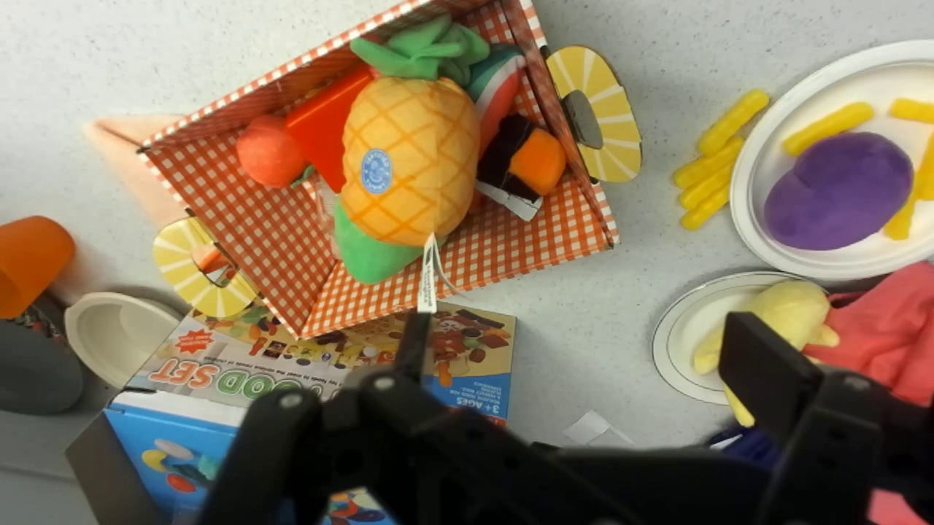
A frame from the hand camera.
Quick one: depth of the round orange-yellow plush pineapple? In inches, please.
11.1

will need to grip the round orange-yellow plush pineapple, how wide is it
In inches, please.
3.0

